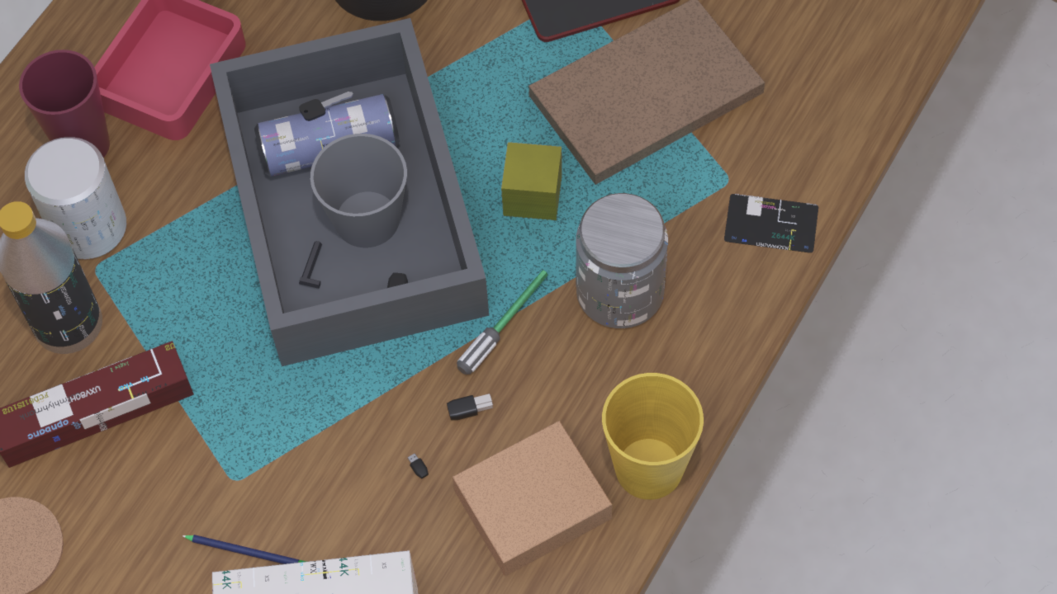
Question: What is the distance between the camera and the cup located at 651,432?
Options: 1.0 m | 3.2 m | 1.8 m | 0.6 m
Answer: 1.8 m

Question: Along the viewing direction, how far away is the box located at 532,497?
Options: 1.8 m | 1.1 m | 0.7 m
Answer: 1.8 m

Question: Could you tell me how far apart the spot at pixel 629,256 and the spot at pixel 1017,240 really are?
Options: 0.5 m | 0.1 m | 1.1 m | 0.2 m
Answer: 1.1 m

